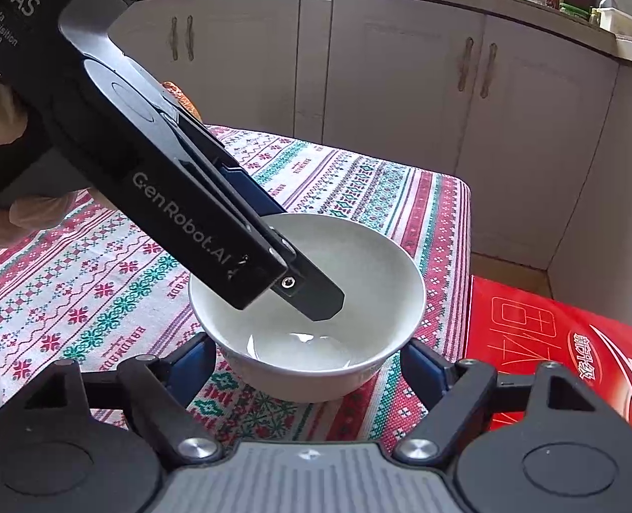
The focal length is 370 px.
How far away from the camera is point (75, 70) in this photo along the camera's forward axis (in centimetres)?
7.1

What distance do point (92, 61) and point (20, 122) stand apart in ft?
0.107

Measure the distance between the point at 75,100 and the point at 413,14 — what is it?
0.919 metres

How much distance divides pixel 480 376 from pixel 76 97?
125 mm

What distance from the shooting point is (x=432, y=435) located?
0.196 feet

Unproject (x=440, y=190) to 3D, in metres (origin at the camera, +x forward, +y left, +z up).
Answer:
(0.394, -0.137, 0.072)

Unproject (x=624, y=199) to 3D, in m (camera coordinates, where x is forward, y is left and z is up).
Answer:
(0.607, -0.678, 0.122)

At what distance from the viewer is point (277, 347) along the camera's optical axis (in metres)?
0.171

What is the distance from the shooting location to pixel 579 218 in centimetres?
84.3

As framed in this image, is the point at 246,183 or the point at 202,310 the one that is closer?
the point at 202,310

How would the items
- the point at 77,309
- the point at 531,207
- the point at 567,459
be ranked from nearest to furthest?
the point at 567,459 < the point at 77,309 < the point at 531,207

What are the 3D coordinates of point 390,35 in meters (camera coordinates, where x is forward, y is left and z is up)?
(0.799, -0.187, 0.545)

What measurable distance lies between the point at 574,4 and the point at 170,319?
1.418 meters

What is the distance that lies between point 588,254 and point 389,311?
87.5 cm

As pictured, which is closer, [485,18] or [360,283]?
[360,283]

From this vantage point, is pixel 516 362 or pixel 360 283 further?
pixel 516 362

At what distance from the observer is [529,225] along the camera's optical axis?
95.7cm

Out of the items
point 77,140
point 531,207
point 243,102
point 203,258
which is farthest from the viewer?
point 243,102

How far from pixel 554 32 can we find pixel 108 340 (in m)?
1.013

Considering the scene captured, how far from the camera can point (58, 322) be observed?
0.207 m

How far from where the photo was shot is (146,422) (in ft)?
0.218

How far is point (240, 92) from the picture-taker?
1008mm

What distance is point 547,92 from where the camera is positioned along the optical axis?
73.9 cm
